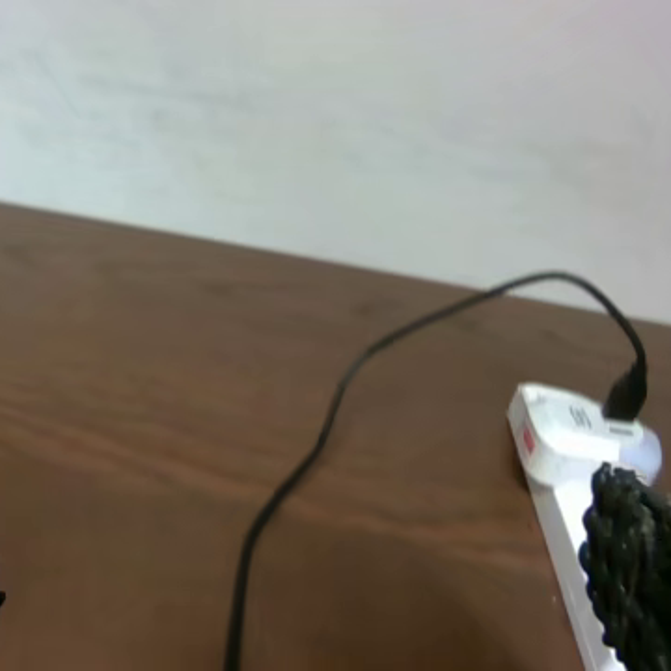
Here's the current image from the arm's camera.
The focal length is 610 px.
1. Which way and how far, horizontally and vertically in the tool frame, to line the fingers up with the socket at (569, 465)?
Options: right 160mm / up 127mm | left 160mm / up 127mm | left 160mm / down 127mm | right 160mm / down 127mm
right 160mm / down 127mm
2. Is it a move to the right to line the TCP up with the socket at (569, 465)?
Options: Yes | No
Yes
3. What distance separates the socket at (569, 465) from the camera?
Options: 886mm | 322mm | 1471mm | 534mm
322mm
